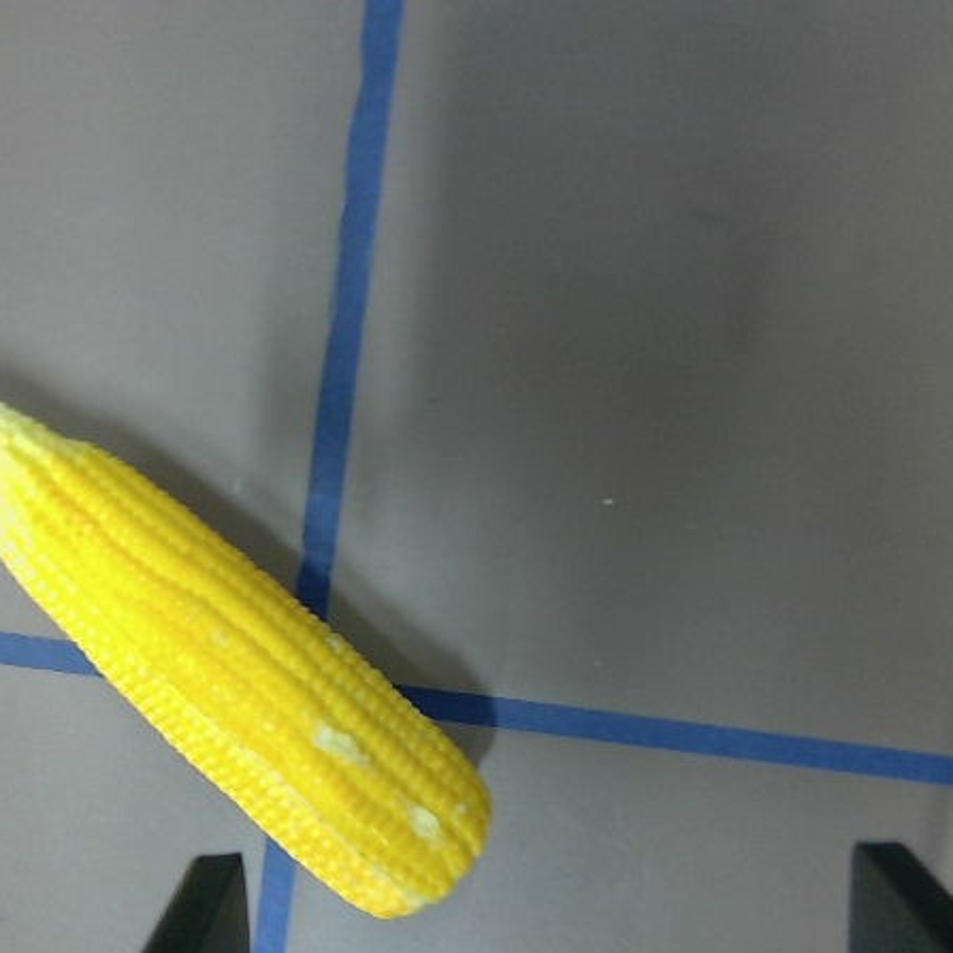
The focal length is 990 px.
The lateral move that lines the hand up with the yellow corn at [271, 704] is 6.3 cm left.
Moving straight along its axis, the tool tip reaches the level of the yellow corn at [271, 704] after 9.6 cm.
